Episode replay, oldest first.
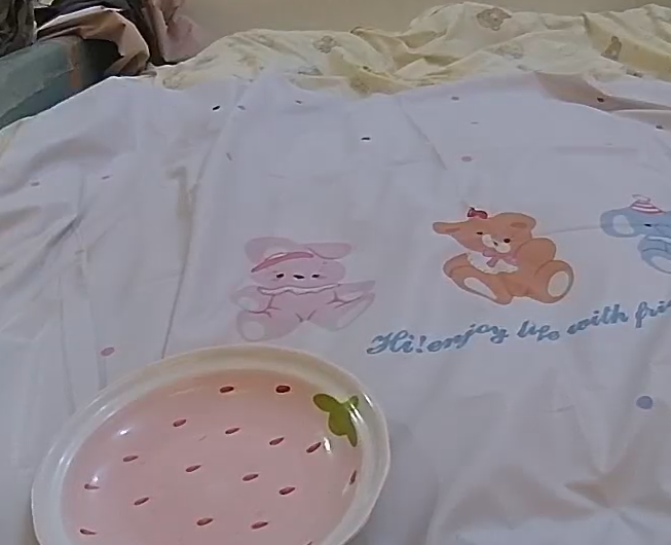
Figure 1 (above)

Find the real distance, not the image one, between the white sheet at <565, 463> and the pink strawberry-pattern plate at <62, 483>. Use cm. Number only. 28
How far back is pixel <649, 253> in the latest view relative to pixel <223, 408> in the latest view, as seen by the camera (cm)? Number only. 10
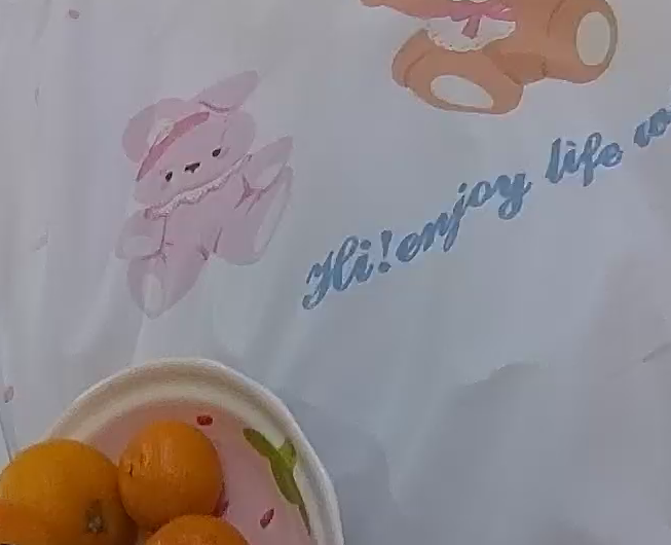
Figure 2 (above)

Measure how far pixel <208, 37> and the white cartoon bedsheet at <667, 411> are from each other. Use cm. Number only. 34
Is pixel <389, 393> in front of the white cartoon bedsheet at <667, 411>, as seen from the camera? No.
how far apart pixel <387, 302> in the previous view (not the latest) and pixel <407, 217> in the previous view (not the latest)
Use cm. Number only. 14
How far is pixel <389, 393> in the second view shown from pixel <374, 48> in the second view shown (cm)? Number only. 17
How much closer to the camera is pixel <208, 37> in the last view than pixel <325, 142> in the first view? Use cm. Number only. 38
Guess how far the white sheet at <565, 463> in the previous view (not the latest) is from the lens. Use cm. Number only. 31
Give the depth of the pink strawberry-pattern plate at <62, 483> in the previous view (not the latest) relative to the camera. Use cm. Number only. 32
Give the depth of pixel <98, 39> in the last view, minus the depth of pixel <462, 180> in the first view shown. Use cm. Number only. -20
